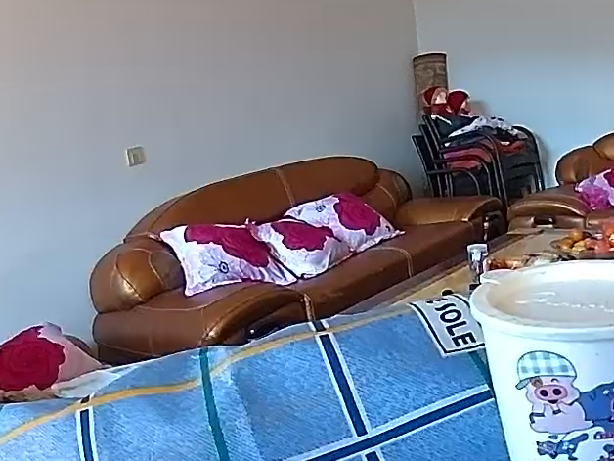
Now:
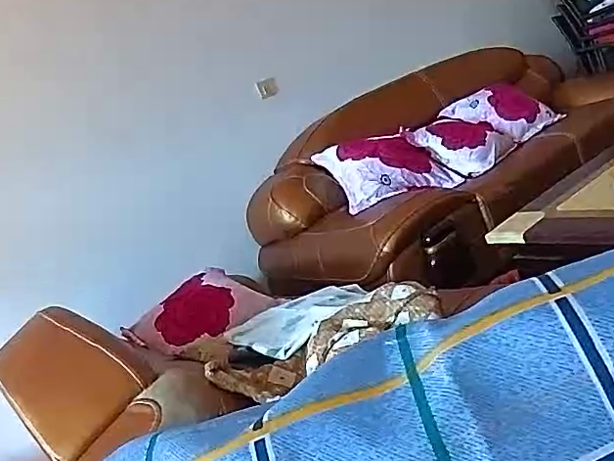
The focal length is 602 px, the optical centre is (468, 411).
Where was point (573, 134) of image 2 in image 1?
[407, 250]
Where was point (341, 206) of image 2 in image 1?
[178, 286]
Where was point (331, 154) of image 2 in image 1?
[179, 233]
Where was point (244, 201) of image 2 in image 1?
[91, 265]
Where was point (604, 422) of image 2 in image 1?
[342, 424]
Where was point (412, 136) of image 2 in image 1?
[256, 230]
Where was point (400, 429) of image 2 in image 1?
[190, 414]
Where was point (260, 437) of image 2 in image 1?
[85, 408]
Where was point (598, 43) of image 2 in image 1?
[450, 167]
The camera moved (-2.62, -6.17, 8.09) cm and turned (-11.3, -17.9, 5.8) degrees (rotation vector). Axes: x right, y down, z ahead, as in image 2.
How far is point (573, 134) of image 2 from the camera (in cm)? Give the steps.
Match in image 1: (407, 250)
Lens distortion: too large to triangulate
Depth ≈ 247.3 cm
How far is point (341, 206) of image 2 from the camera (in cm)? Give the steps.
Match in image 1: (178, 286)
Lens distortion: too large to triangulate
Depth ≈ 226.9 cm
